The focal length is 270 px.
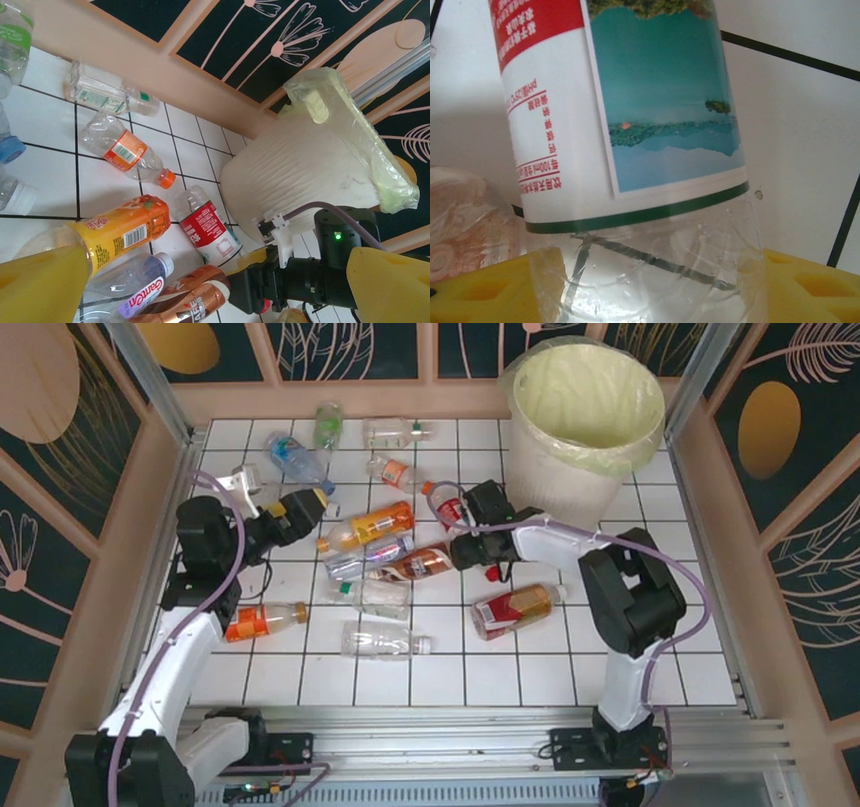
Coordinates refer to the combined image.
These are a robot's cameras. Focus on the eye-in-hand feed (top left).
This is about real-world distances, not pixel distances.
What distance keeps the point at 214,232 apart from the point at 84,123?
0.265 metres

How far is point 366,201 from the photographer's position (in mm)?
448

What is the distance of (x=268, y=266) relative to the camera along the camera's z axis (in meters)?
0.359

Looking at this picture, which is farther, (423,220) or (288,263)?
(423,220)

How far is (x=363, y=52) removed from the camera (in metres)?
0.694

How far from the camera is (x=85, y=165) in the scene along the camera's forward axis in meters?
0.380

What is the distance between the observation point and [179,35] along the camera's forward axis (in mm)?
502

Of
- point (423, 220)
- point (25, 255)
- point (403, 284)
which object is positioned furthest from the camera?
point (423, 220)

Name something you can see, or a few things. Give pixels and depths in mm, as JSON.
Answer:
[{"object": "bin", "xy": [302, 169], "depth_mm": 457}, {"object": "orange bottle", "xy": [122, 230], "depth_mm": 298}, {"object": "red-labelled plastic bottle", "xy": [209, 230], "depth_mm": 409}]

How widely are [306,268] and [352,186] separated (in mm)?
167

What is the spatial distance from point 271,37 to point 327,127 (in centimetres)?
26.2

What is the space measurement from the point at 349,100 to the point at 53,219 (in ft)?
1.453

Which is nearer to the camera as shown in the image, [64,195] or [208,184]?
[64,195]

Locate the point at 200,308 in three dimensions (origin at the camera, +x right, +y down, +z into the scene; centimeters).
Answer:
(-1.6, 17.5, 31.7)

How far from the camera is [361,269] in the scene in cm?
8.6

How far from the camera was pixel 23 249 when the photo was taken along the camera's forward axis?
26.8 cm

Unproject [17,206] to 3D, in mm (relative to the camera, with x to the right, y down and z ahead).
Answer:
(-192, 42, 257)

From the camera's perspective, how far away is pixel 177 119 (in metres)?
0.614
